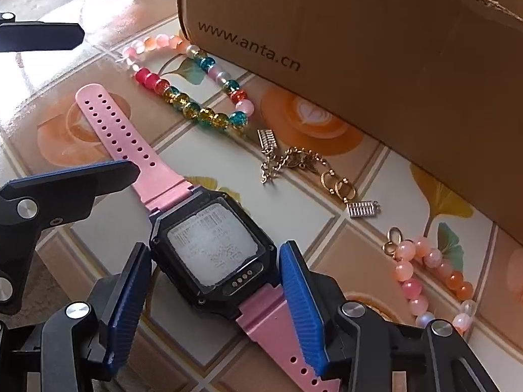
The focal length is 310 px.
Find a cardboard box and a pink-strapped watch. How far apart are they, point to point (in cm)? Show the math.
Cardboard box: pixel (340, 2), depth ≈ 12.2 cm
Pink-strapped watch: pixel (217, 256), depth ≈ 11.7 cm
Offset across the image ≈ 12.8 cm
Depth offset = 12.2 − 11.7 = 0.5 cm
Distance = √(offset across the image² + depth offset²) = √(12.8² + 0.5²) = 12.8 cm
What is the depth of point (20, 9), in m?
1.325
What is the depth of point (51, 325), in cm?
6.6
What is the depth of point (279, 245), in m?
0.136
